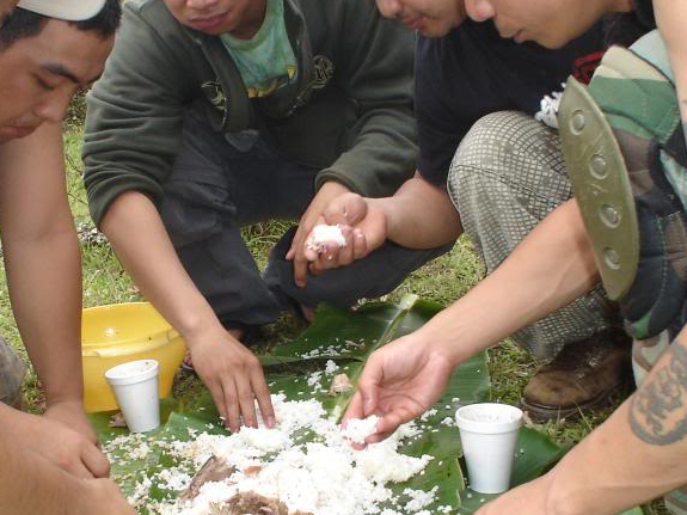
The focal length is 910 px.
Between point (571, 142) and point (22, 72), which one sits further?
point (22, 72)

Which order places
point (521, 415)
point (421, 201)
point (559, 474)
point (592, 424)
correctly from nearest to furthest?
1. point (559, 474)
2. point (521, 415)
3. point (592, 424)
4. point (421, 201)

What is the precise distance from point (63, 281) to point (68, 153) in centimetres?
534

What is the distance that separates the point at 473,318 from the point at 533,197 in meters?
0.53

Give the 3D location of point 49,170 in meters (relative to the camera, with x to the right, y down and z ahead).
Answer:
(-0.88, -0.26, 2.65)

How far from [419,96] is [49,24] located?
1.15 metres

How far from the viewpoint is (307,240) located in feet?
8.94

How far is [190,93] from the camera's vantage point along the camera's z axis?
11.1 ft

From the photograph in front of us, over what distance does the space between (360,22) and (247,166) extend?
761 mm

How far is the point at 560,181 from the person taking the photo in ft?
8.21

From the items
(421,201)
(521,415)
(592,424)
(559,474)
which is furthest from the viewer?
(421,201)

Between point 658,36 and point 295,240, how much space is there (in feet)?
4.96

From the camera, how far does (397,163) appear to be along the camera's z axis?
3188 millimetres

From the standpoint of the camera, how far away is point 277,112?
3399 millimetres

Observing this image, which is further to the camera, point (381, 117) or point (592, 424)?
point (381, 117)

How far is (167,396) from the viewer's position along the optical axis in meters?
3.10

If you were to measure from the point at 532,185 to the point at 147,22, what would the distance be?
1.54 metres

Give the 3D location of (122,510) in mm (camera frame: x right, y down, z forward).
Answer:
(-425, 488, 1701)

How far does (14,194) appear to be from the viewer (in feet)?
8.63

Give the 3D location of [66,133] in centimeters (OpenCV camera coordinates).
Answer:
(-268, -120, 862)

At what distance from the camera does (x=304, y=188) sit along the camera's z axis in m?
3.73

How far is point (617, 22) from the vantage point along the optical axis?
196cm

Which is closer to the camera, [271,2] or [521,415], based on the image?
[521,415]
